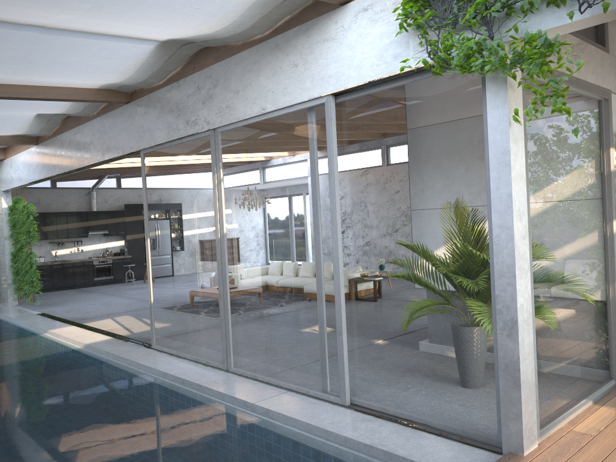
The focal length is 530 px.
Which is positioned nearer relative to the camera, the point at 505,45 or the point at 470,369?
the point at 505,45

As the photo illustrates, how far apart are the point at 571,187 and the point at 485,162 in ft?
3.52

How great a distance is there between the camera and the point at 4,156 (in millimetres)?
12335

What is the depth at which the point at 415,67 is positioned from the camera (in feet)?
12.9

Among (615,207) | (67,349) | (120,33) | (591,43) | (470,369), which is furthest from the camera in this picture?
(67,349)

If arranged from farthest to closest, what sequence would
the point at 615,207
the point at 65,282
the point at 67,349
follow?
the point at 65,282 → the point at 67,349 → the point at 615,207

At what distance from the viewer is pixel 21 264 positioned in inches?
487

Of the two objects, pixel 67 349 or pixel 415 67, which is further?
pixel 67 349

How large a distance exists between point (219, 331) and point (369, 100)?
10.5ft

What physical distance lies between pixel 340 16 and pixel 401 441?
342 centimetres

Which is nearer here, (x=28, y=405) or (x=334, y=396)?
(x=334, y=396)

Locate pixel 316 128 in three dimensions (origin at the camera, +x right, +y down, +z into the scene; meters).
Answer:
(0.07, -0.92, 4.79)

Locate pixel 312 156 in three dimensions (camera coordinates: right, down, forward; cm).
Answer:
(4, -67, 484)

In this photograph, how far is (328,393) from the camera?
4.84m

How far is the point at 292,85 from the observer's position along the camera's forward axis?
4962 mm

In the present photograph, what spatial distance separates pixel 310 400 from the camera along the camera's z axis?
4891 millimetres

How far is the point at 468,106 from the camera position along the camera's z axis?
12.4ft

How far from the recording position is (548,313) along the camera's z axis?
394 cm

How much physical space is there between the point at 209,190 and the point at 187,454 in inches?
118

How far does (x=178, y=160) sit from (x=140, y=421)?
124 inches

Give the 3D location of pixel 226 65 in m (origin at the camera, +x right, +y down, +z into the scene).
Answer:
(-0.87, -1.78, 5.72)

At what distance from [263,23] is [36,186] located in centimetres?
1309

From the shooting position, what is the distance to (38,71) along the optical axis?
581cm
